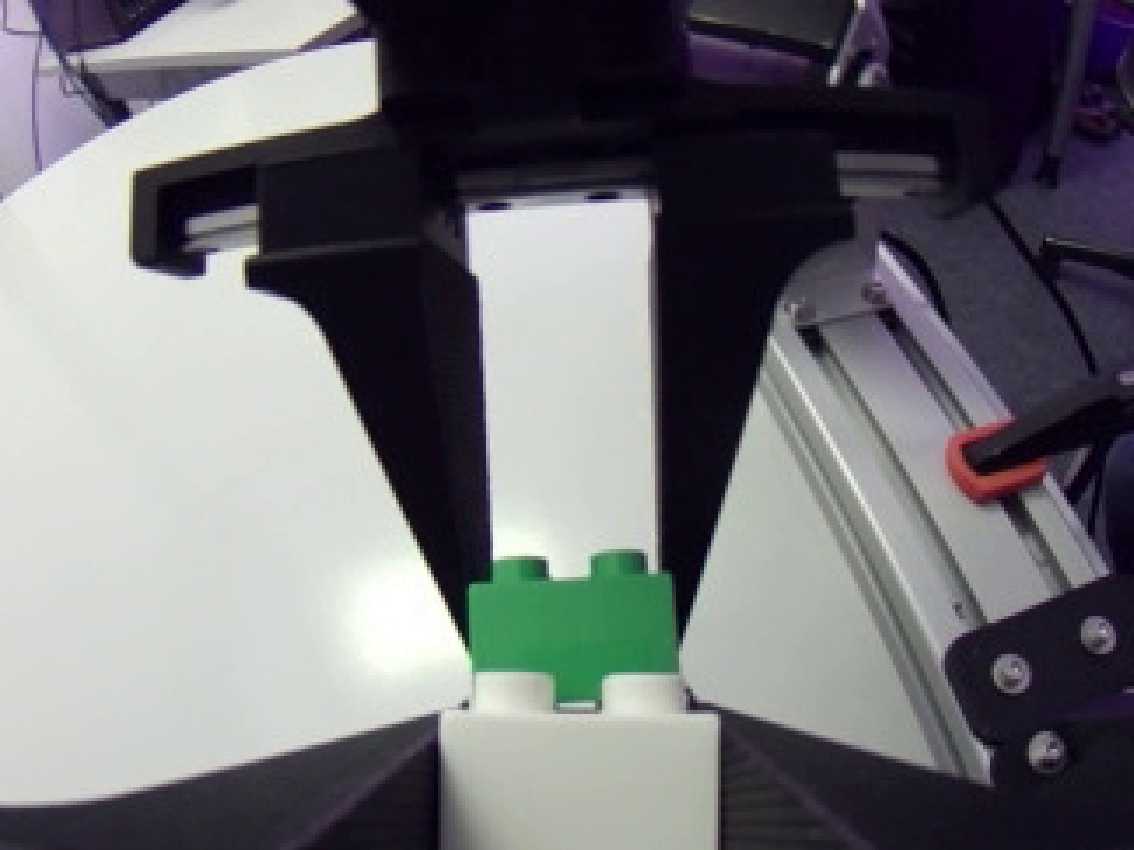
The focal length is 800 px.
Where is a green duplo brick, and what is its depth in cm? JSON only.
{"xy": [582, 627], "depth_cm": 12.4}
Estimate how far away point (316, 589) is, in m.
0.337
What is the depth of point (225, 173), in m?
0.128
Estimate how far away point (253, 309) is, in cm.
45.6
